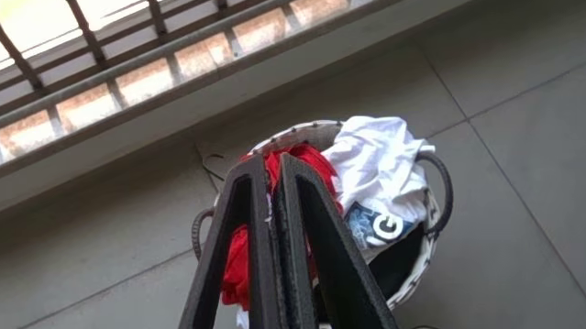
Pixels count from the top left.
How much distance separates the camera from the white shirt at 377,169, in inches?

41.9 in

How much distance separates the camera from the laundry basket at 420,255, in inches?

40.3 in

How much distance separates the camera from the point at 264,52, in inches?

50.8 in

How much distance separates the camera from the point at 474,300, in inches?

53.1 in

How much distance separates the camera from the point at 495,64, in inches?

61.5 in

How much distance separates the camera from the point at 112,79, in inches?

48.0 in

